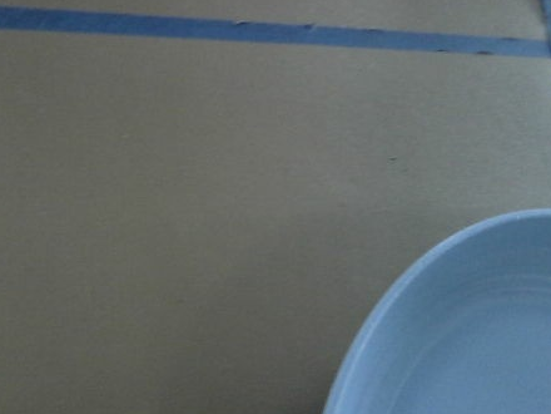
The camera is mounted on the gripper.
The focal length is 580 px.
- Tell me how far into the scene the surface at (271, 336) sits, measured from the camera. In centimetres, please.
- It's 20.3 cm away.
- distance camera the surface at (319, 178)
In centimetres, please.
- Depth: 23.3 cm.
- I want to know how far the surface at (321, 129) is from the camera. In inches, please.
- 9.5 in.
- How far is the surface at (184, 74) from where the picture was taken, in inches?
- I'd estimate 9.1 in.
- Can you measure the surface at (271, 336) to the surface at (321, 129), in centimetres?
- Straight line: 8.9 cm.
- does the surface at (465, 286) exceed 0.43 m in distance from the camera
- no
